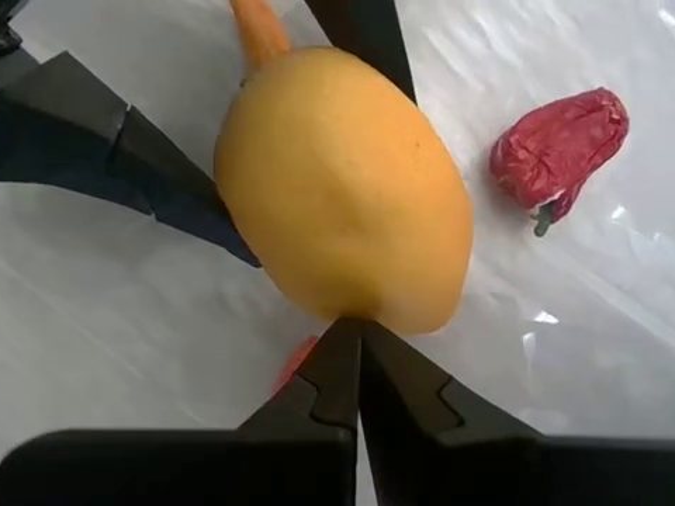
Operator: Say which is nearer to the lens: the spot @ (x=345, y=190) or pixel (x=256, y=437).
Robot: pixel (x=256, y=437)
Operator: how far apart pixel (x=343, y=137) and the spot @ (x=345, y=190)
Answer in centimetres. Number only.
Robot: 1.0
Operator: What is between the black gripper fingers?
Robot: A large yellow-orange fruit
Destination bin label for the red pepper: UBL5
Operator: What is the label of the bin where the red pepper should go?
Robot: The red pepper should go in the bin labelled UBL5.
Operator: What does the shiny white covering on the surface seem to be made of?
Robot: Plastic sheeting
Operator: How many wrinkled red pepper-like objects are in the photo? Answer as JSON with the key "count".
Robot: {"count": 1}
